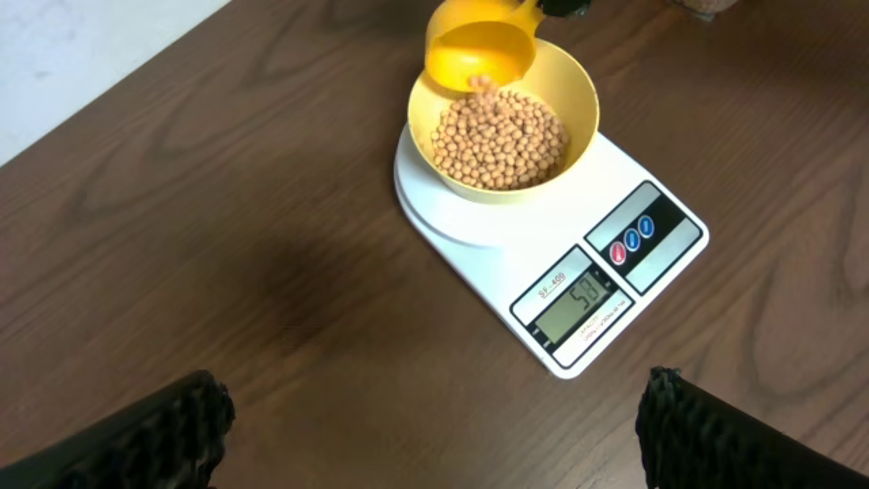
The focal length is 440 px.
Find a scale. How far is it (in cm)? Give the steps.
Location: (568, 258)
Edge pixels: (463, 279), (605, 138)
Span in pixels = √((605 − 463)² + (279 − 138)²) = 200 px
Real span ≈ 15.1 cm
Distance = focal length × real span ÷ span in pixels = 440 × 15.1 ÷ 200 = 33.2 cm
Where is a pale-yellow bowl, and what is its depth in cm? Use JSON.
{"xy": [557, 82], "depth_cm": 30.1}
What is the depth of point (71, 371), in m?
0.33
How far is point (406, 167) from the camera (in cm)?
32.4
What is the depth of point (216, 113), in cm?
40.1
